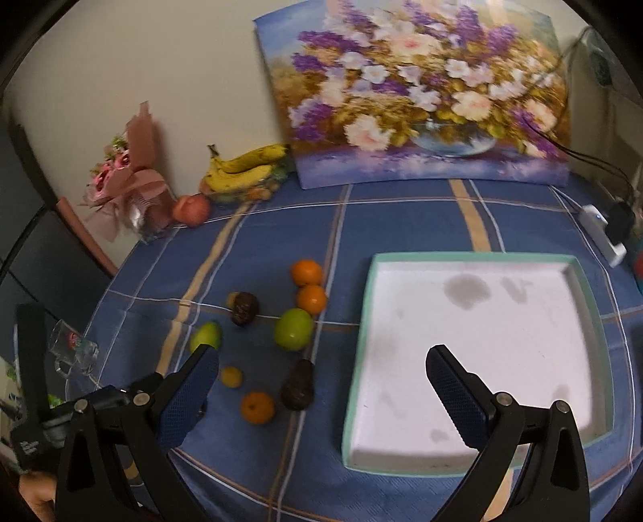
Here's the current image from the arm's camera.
What's the range from the camera to the tangerine at pixel [257, 406]? Reply in plain English.

The camera is 21.0 cm from the tangerine at pixel [257, 406].

Under 60 cm from the camera, the flower painting at pixel [417, 88]?

Yes

Of the white tray at pixel [474, 349] and pixel [201, 169], which has the smaller depth? Reply in plain English.

The closer one is the white tray at pixel [474, 349].

Is pixel [139, 225] nearer the camera than the avocado at pixel [297, 385], or is it the reverse? Reply in plain English.

The avocado at pixel [297, 385] is closer to the camera.

Give an estimate of the distance between the flower painting at pixel [417, 88] and the avocado at pixel [297, 385]. Reply in plain English.

Close to 46.6 cm.

